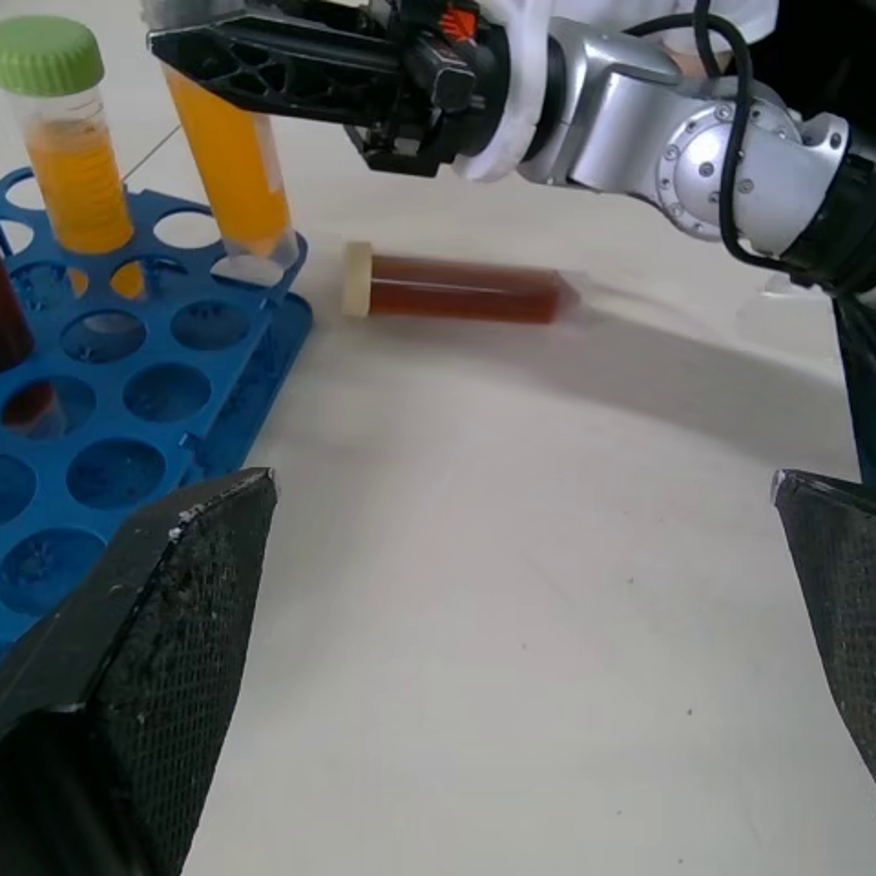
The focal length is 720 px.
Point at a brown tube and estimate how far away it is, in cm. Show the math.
Pixel: (382, 283)
Opposite edges: (348, 278), (569, 288)
Span in pixels = √((569 − 348)² + (288 − 278)²) = 221 px
True span ≈ 10.4 cm
Distance from the camera = focal length × true span ÷ span in pixels = 720 × 10.4 ÷ 221 = 33.9 cm
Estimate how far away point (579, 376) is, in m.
0.343
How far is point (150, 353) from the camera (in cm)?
25.4
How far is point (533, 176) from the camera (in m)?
0.280
